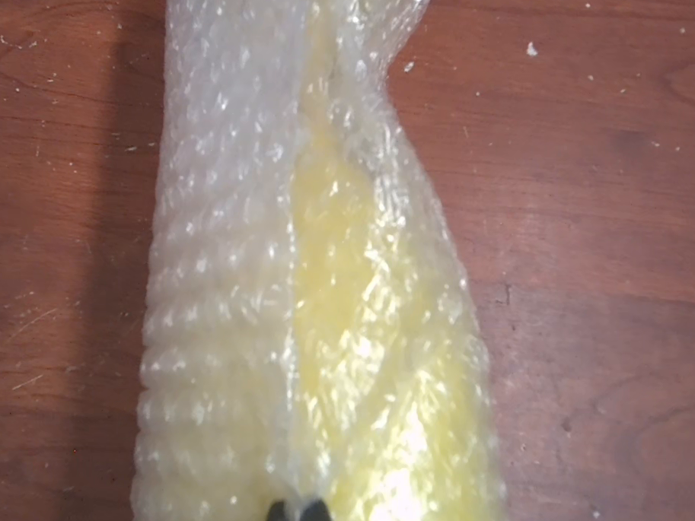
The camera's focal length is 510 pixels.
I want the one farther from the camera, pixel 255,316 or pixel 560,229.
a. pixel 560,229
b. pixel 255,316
a
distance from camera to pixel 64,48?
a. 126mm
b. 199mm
b
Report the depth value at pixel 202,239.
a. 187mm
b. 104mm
b
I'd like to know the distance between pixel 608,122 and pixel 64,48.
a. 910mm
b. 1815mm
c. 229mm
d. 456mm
c
